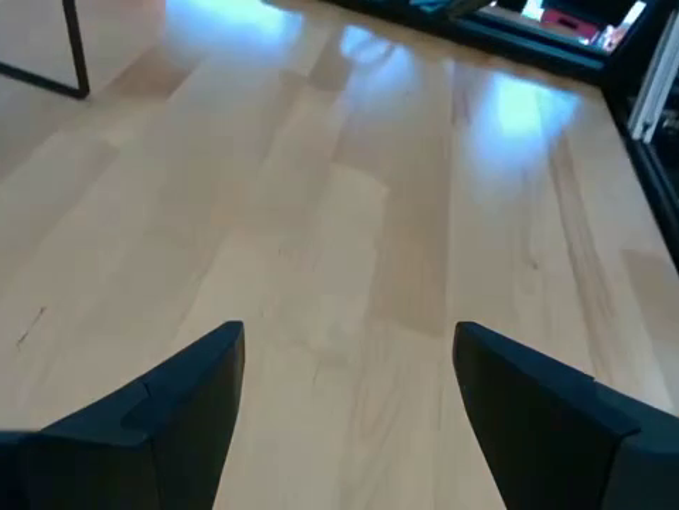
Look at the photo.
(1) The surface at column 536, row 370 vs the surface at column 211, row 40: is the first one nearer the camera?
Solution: yes
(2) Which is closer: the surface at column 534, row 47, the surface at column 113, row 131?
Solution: the surface at column 113, row 131
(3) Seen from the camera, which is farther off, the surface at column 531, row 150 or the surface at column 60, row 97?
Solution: the surface at column 531, row 150
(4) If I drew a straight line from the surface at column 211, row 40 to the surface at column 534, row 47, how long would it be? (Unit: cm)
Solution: 38 cm
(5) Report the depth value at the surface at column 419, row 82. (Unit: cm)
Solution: 47 cm
